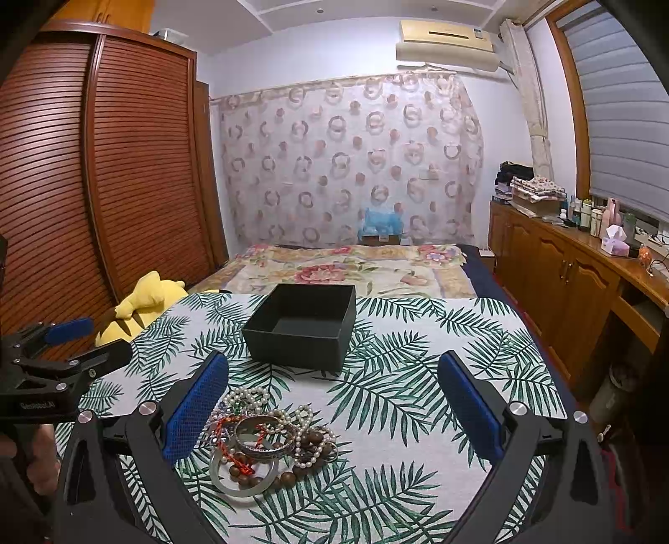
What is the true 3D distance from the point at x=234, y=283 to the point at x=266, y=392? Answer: 99.9 cm
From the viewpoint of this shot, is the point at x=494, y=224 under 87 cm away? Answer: No
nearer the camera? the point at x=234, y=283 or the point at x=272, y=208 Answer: The point at x=234, y=283
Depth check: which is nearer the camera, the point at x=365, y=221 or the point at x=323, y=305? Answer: The point at x=323, y=305
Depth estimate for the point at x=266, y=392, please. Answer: 28.0 cm
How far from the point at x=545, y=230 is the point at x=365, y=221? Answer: 144.9 cm
